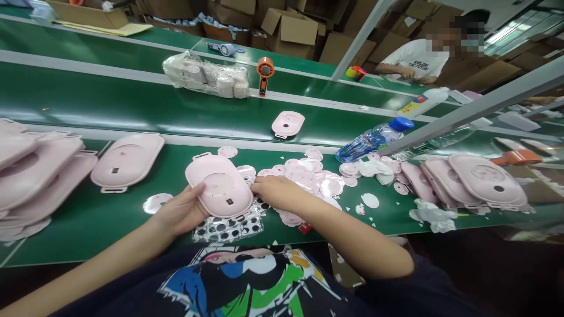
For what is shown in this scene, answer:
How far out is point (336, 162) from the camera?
45.0cm

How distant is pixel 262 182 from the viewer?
279 mm

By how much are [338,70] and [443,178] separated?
2.720 ft

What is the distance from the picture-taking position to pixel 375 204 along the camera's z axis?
0.386 meters

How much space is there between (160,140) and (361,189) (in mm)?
571

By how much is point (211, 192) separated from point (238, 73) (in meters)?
0.543

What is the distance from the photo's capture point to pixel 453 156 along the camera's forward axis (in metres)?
0.415

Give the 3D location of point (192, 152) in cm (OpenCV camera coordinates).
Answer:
(-23.7, -2.3, 36.6)

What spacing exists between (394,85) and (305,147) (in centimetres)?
121.7

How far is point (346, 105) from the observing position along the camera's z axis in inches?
26.91

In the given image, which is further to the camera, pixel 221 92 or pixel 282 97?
pixel 282 97

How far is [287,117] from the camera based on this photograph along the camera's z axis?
0.483m

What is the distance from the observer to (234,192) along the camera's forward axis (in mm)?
279

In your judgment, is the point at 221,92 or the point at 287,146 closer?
the point at 287,146

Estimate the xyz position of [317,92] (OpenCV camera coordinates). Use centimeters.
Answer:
(46.3, -115.3, 181.4)

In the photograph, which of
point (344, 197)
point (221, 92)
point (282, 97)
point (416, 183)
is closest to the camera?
point (344, 197)

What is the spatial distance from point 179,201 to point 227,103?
497 millimetres

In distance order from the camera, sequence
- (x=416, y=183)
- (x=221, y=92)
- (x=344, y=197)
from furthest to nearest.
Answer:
(x=221, y=92) > (x=416, y=183) > (x=344, y=197)

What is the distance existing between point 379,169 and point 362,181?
69 mm

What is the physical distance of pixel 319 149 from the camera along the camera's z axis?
45.3cm

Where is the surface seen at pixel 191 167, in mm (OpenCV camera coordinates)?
(-190, 25, 291)

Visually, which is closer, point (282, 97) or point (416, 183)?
point (416, 183)

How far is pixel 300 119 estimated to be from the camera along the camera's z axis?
493mm
